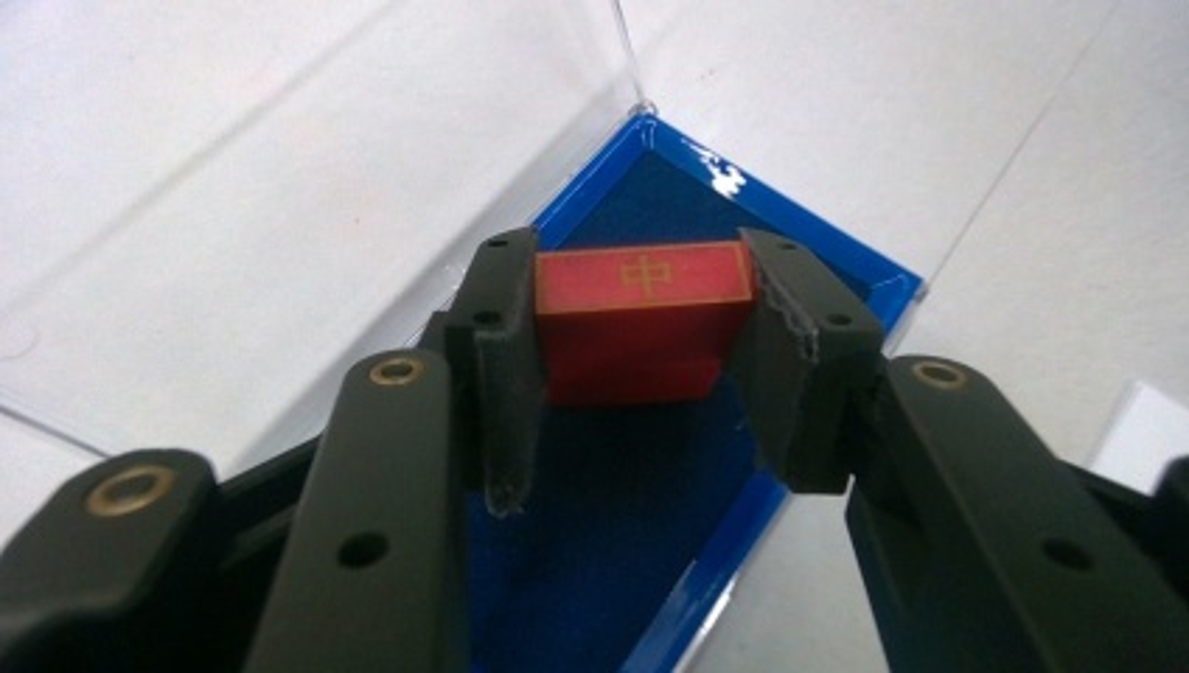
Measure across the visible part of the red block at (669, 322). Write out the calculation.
Real size: about 3.1 cm
Edge pixels: (540, 330), (747, 318)
Size in the image = sqrt((747 - 540)^2 + (330 - 318)^2) = 207 px
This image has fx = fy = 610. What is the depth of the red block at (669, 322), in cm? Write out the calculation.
Depth = focal length * real size / size in the image = 610 * 3.1 / 207 = 9.1 cm
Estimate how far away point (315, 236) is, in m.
0.163
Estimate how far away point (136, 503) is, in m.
0.055
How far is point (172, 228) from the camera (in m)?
0.164
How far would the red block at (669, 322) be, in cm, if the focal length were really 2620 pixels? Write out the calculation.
Depth = focal length * real size / size in the image = 2620 * 3.1 / 207 = 39.2 cm
